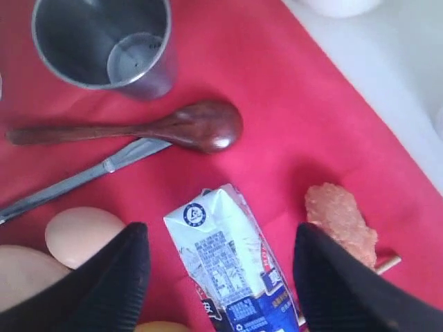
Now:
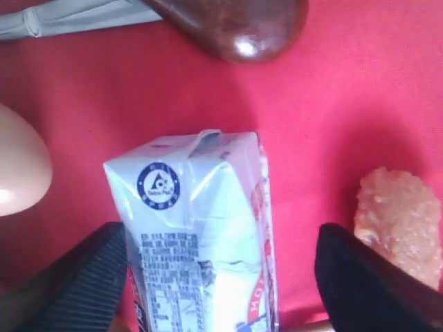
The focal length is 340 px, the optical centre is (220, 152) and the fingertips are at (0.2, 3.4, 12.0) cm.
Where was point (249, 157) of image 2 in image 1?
[231, 190]
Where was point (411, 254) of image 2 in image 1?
[341, 226]
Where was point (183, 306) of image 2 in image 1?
[229, 273]
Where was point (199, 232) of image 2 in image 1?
[221, 228]
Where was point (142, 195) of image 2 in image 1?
[188, 222]
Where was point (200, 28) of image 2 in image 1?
[190, 142]
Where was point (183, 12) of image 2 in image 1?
[181, 137]
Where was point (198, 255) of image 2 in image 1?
[226, 240]
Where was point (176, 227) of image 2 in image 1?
[209, 231]
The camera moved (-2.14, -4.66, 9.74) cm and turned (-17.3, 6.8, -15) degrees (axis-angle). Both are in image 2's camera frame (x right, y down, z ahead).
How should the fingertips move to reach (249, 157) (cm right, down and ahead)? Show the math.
Same point in image 1: (231, 190)
Lens distortion: small
With the camera's turn undone = (231, 190) rotated by (17.3, -6.8, 15) degrees = (194, 84)
Disparity in y = 84 - 157 = -73 px
Pixels from centre = 84 - 152 = -68 px
Depth = (focal length * move down - pixels from centre * move ahead) / disparity = (340 * (-4.66) - (-68) * 9.74) / (-73) = (-1584.4 - (-662.32)) / (-73) = -922.08 / (-73) = 12.6 cm
Right of the camera = (x - centre x) * depth / focal length = (249 - 220) * 12.6 / 340 = 1.1 cm
Down from the camera = (y - centre y) * depth / focal length = (157 - 152) * 12.6 / 340 = 0.2 cm
Offset = (right, down, depth) - fingertips = (1.1, 0.2, 12.6) - (0.2, 3.4, 12.0) = (0.9, -3.2, 0.6) cm
Between the fingers? no
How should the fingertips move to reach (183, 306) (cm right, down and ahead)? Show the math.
Same point in image 1: (229, 273)
Lens distortion: small
With the camera's turn undone = (229, 273) rotated by (17.3, -6.8, 15) degrees = (172, 160)
Disparity in y = 160 - 306 = -146 px
Pixels from centre = 160 - 152 = 8 px
Depth = (focal length * move down - pixels from centre * move ahead) / disparity = (340 * (-4.66) - 8 * 9.74) / (-146) = (-1584.4 - 77.92) / (-146) = -1662.32 / (-146) = 11.4 cm
Right of the camera = (x - centre x) * depth / focal length = (183 - 220) * 11.4 / 340 = -1.2 cm
Down from the camera = (y - centre y) * depth / focal length = (306 - 152) * 11.4 / 340 = 5.2 cm
Offset = (right, down, depth) - fingertips = (-1.2, 5.2, 11.4) - (0.2, 3.4, 12.0) = (-1.4, 1.8, -0.6) cm
Between the fingers? maybe
